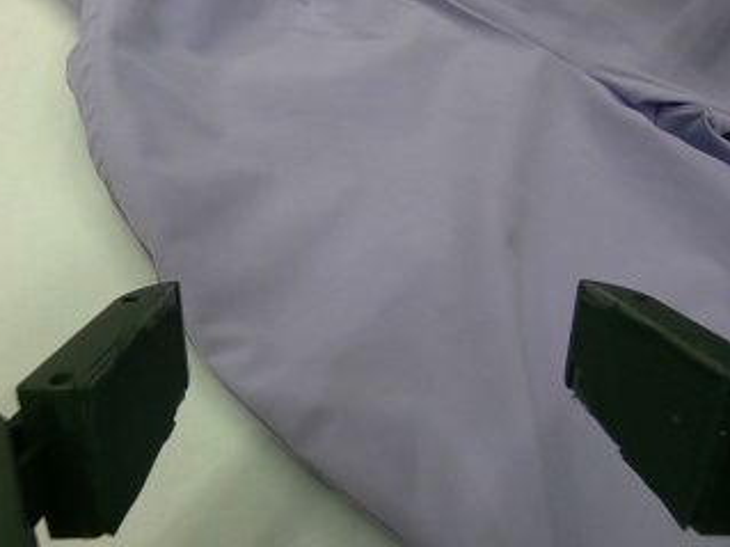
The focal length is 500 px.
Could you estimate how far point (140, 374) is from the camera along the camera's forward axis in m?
0.075

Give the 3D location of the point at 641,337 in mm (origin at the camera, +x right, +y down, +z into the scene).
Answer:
(43, 10, 80)

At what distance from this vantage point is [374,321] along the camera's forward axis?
16.3 cm

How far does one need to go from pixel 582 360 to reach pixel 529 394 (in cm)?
6.8

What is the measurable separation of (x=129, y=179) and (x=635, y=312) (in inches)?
6.54

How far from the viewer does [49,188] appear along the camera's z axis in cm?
17.2

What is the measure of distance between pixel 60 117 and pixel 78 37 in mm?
48

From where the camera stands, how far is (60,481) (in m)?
0.062

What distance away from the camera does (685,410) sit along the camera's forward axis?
0.071 m

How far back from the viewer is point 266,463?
0.138 m

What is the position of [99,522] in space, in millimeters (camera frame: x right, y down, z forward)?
(-35, 33, 63)

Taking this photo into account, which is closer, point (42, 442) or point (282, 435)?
point (42, 442)

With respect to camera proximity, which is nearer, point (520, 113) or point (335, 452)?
point (335, 452)

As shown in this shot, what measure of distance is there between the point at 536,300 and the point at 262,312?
0.094 meters

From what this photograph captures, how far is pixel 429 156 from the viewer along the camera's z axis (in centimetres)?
20.1

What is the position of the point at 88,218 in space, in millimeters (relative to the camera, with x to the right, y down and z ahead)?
(-97, -19, 168)

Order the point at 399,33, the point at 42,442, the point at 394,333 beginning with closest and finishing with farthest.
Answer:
the point at 42,442 → the point at 394,333 → the point at 399,33

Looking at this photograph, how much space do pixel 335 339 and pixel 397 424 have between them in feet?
0.105

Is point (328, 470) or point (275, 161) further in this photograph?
point (275, 161)

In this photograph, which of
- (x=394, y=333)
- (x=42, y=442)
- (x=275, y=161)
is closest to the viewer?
(x=42, y=442)

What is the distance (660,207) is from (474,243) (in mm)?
81

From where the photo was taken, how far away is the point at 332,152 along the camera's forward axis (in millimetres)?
196

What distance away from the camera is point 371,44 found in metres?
0.230
